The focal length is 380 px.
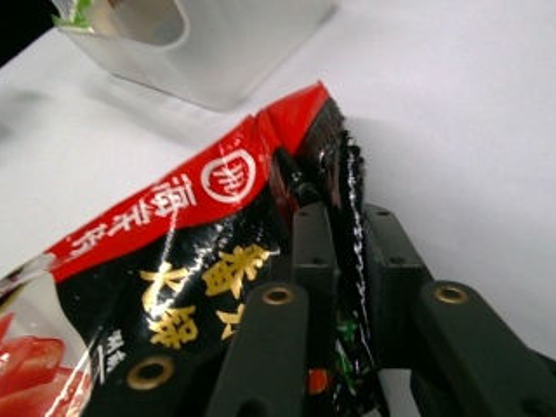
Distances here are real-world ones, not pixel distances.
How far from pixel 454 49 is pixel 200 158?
0.145m

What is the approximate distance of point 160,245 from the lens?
0.489 ft

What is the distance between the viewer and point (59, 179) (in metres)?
0.293

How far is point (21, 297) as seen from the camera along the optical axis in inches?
6.21

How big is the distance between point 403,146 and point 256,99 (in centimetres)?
11.1

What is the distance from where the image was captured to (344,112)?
0.201 m

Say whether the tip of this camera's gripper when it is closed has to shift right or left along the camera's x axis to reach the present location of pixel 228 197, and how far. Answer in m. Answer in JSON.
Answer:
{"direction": "left", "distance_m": 0.037}

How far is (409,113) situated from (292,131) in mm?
68

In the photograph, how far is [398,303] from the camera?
0.073m

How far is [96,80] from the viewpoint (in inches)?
15.15

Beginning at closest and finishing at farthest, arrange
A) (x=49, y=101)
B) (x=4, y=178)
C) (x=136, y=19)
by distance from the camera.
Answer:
(x=136, y=19)
(x=4, y=178)
(x=49, y=101)

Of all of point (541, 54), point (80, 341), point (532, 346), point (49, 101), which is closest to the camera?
point (532, 346)

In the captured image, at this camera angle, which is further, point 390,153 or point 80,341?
point 390,153

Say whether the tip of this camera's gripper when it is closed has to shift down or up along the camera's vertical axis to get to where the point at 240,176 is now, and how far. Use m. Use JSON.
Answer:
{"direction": "up", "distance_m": 0.019}

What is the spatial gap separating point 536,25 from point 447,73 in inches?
1.96

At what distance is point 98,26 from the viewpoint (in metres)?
0.291

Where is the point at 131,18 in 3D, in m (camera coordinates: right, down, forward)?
(-0.098, -0.128, 0.260)

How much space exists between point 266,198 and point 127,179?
0.151m

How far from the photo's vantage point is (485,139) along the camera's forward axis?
15.2 centimetres

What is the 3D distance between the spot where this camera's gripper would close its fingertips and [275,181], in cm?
3.2

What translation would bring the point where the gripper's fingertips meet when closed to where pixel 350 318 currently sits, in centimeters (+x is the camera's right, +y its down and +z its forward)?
(-0.2, 1.8, -2.7)

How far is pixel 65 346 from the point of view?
142mm

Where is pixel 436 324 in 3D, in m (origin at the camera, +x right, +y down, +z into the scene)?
(0.026, 0.019, 0.059)

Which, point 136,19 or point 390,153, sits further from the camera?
point 136,19

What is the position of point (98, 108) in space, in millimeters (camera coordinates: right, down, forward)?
(-155, -87, 341)

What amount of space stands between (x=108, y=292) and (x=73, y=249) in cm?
3.1
